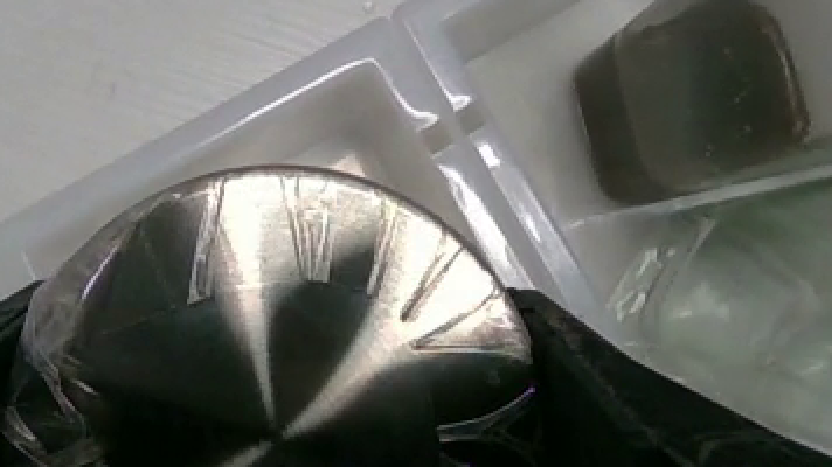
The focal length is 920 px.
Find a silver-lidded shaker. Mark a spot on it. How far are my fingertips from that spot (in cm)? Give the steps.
Where the fingertips would meet: at (285, 308), depth ≈ 14.9 cm
Silver-lidded shaker: at (272, 430), depth ≈ 10.4 cm
Forward = object depth - fingertip depth = 10.4 - 14.9 = -4.5 cm
Right of the fingertips ≈ 0.0 cm
Down from the fingertips ≈ 0.9 cm
Straight-line distance = √(forward² + right² + down²) = √((-4.5)² + 0.0² + 0.9²) = 4.6 cm
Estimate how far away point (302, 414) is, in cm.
10.4
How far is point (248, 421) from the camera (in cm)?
10.4
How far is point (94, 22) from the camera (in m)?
0.32
